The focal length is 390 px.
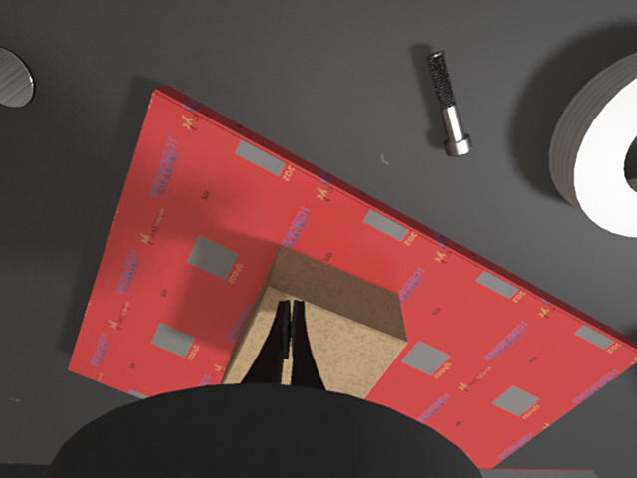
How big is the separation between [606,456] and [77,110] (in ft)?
1.080

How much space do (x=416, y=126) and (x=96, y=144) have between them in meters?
0.128

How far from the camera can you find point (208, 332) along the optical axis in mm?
187

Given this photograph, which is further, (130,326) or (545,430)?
(545,430)

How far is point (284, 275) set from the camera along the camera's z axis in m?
0.143

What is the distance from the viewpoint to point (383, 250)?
15.9cm

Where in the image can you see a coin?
(15, 80)

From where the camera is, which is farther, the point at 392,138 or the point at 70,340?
the point at 70,340

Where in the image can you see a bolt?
(448,108)

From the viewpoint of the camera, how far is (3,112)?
0.154 meters

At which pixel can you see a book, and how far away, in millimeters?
(267, 197), 151 millimeters

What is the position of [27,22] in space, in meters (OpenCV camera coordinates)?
(-0.103, -0.077, 0.138)

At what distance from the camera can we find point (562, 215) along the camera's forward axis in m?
0.159

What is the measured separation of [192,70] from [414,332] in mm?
143

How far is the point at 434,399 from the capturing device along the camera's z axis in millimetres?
199

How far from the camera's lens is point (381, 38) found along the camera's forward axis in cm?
13.3

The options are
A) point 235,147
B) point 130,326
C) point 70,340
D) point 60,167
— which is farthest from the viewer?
point 70,340

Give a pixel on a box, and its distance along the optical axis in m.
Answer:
(335, 322), 0.139 m

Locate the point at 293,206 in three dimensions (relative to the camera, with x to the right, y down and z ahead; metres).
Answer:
(-0.010, -0.013, 0.152)

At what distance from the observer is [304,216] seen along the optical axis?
154 mm
